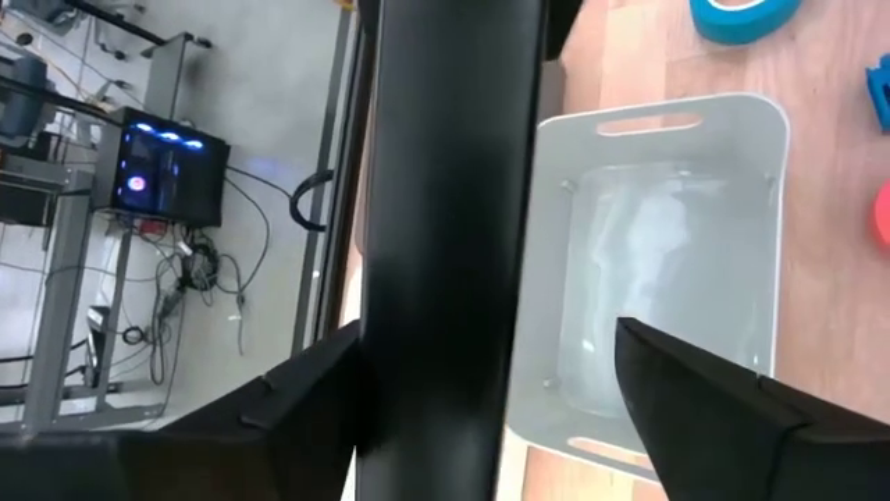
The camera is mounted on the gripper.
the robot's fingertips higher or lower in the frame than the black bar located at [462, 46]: lower
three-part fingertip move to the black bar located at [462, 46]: left by 0.8 centimetres, up by 6.2 centimetres, back by 1.4 centimetres
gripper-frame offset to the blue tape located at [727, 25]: right by 16.6 centimetres, up by 9.6 centimetres, forward by 22.0 centimetres
